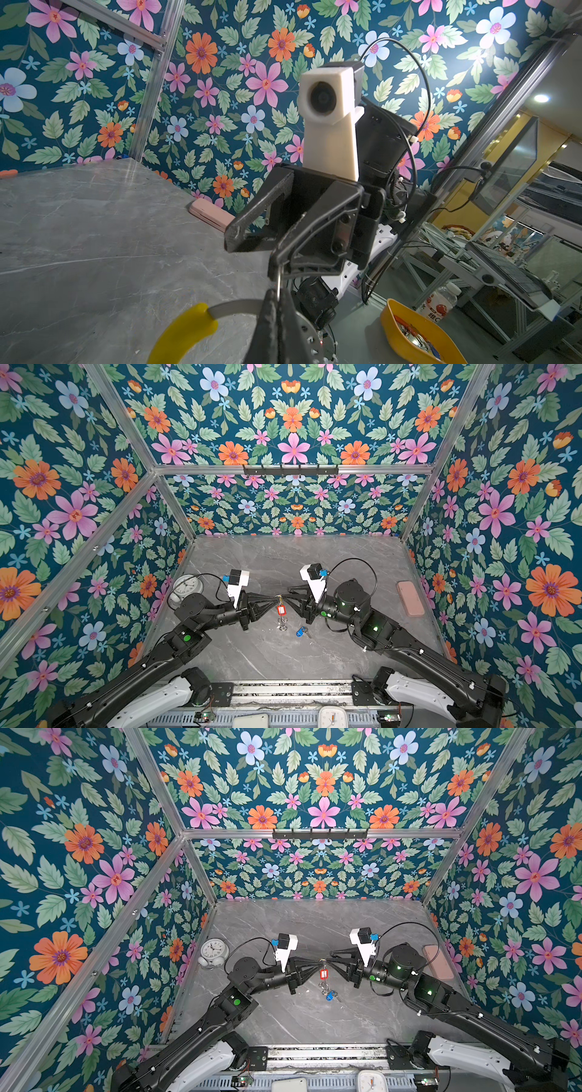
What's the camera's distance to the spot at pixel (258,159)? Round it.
76 cm.
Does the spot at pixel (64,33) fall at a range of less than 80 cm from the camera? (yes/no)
Yes.
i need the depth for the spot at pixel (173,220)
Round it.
61 cm.
